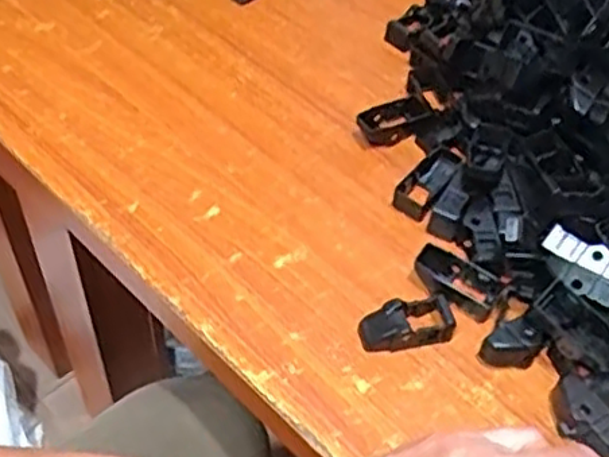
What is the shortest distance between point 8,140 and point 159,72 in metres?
0.117

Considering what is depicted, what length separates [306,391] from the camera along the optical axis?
16.62 inches

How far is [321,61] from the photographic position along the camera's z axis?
1.947 feet

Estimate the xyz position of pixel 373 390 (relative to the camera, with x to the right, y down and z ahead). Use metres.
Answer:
(0.037, 0.085, 0.426)

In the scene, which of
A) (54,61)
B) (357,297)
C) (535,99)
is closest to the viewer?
(357,297)

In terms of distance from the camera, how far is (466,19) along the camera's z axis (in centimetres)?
57.6

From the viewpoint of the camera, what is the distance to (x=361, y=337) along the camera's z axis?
44.3 centimetres

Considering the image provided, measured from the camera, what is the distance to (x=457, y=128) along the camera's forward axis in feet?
1.773

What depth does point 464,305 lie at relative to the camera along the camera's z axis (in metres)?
0.456

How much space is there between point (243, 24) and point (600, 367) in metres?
0.363

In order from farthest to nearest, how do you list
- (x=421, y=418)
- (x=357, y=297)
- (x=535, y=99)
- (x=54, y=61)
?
(x=54, y=61) > (x=535, y=99) > (x=357, y=297) > (x=421, y=418)

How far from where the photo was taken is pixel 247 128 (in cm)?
54.7

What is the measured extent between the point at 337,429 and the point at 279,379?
4.1cm

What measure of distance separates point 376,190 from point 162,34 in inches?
8.39

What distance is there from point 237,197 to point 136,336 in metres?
0.325

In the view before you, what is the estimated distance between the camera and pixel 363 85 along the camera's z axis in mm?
574

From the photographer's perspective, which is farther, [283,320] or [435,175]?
[435,175]

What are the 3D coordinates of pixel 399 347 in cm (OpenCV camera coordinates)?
(5.1, 6.4, 43.8)

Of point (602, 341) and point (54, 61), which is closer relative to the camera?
point (602, 341)

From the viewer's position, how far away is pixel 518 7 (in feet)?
1.842

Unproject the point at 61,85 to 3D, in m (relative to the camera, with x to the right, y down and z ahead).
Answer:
(-0.171, -0.100, 0.559)

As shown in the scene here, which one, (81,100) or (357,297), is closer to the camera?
(357,297)

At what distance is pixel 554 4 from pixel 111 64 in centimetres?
30.6
